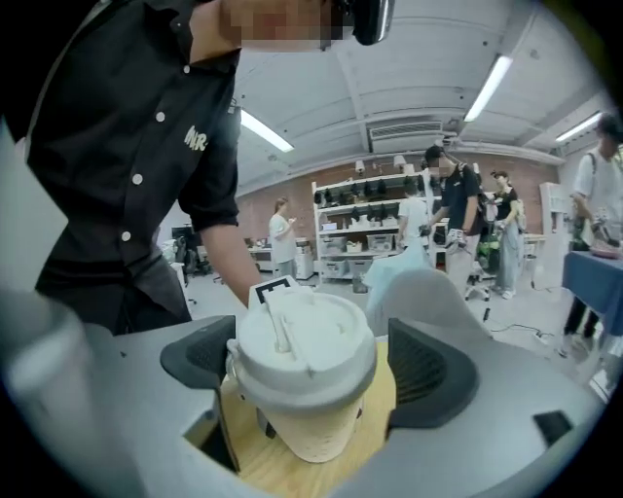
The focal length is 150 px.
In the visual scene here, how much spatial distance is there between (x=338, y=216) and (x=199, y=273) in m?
4.476

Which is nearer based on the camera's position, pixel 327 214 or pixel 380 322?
pixel 380 322

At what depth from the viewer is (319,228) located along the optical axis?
118.10 inches

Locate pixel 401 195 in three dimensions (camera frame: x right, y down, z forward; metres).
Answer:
(1.808, -1.030, 2.544)

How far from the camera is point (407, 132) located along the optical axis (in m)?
1.864

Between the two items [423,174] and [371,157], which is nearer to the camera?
[423,174]

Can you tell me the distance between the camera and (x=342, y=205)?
106.50 inches

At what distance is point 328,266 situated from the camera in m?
2.814

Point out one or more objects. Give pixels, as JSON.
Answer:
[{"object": "white lid", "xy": [307, 346]}]

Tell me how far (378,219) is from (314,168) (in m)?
2.098

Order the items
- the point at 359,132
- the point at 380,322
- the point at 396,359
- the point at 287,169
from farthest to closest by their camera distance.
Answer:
the point at 287,169 → the point at 359,132 → the point at 380,322 → the point at 396,359

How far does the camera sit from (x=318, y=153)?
3.205 m

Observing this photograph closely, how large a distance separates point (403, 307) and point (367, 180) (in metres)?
2.404

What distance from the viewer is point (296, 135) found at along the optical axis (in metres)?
2.475

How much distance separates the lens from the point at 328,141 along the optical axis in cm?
272.8

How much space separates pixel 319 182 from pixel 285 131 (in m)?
1.457

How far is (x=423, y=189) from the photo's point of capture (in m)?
1.983

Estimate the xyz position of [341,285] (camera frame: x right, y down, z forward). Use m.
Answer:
(0.603, 0.735, 2.741)
